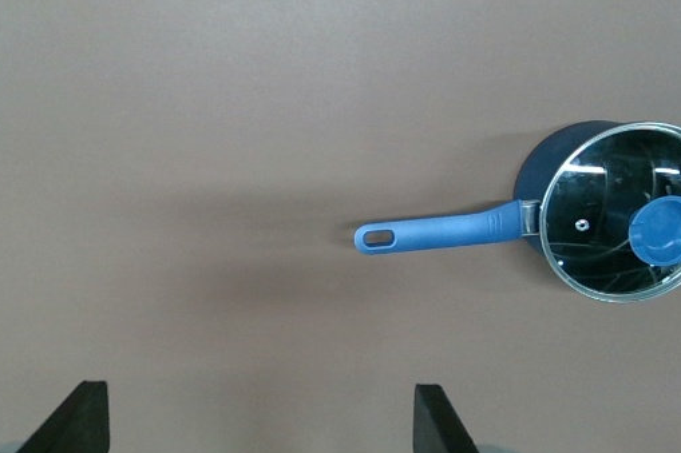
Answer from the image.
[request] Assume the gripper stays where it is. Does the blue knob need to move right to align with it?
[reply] Nope
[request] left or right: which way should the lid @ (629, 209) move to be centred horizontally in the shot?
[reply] Left
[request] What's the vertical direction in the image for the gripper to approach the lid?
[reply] Up
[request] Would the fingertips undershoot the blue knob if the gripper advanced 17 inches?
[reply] Nope
